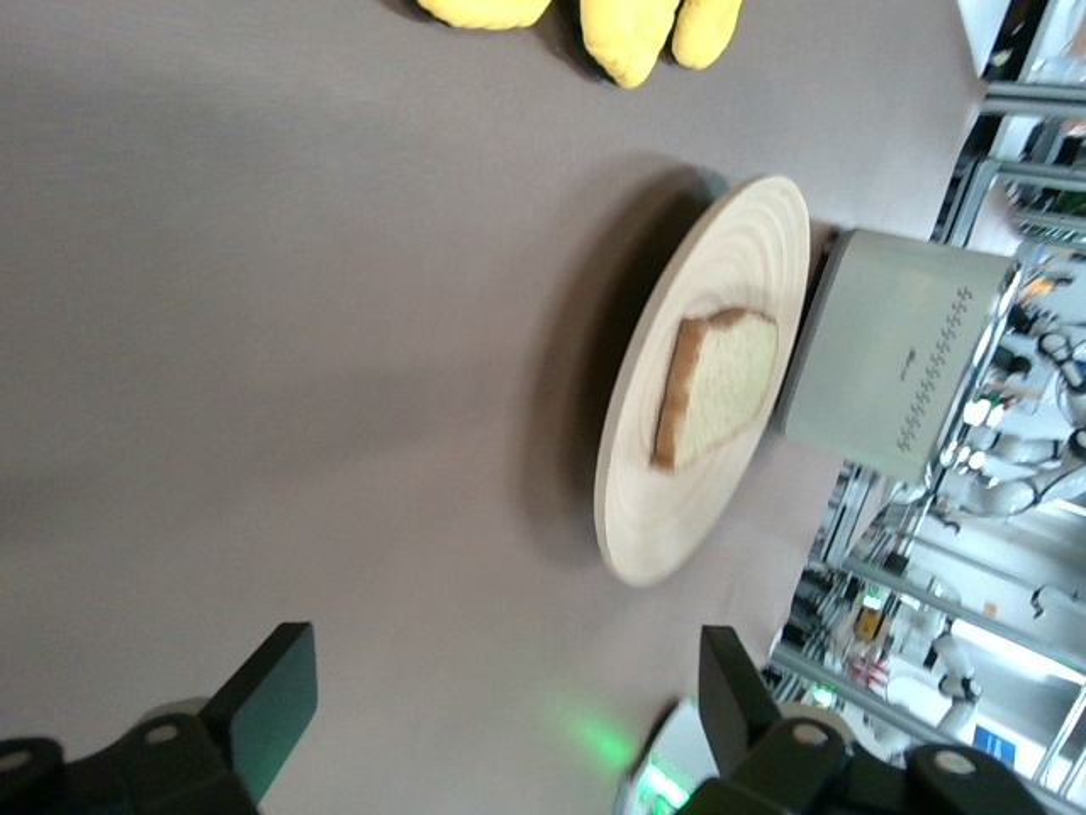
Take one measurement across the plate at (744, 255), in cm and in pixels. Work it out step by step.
Actual size ≈ 27.8 cm
Opposite edges: (622, 579), (777, 177)
Size in pixels = sqrt((777 - 622)^2 + (579 - 177)^2) = 431 px
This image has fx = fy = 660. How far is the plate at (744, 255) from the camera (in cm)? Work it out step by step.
Distance = focal length * actual size / size in pixels = 660 * 27.8 / 431 = 42.6 cm
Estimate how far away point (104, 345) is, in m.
0.180
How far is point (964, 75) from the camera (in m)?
0.987
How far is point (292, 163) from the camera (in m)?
0.206
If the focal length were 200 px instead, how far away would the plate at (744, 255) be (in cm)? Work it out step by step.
Distance = focal length * actual size / size in pixels = 200 * 27.8 / 431 = 12.9 cm
